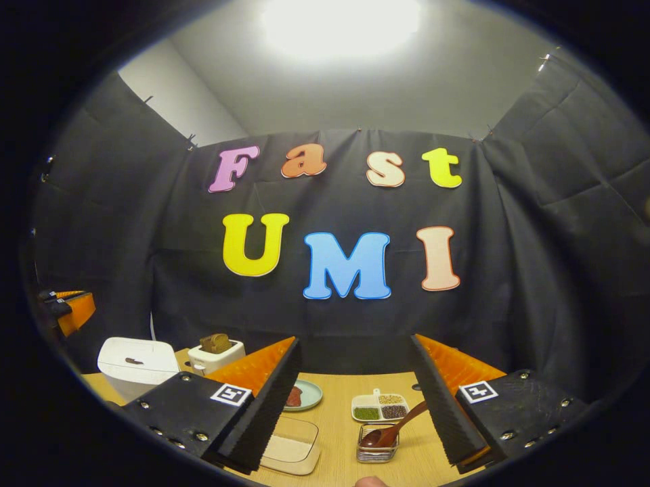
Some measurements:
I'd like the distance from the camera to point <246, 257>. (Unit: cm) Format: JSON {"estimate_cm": 93.6}
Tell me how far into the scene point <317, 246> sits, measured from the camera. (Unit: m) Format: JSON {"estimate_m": 0.913}
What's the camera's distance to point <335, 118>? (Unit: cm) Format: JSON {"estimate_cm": 235.0}
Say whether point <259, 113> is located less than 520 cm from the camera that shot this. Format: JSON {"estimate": true}
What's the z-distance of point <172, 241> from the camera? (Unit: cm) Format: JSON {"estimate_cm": 102.2}
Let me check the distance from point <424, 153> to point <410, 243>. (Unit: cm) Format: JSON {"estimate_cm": 62.4}
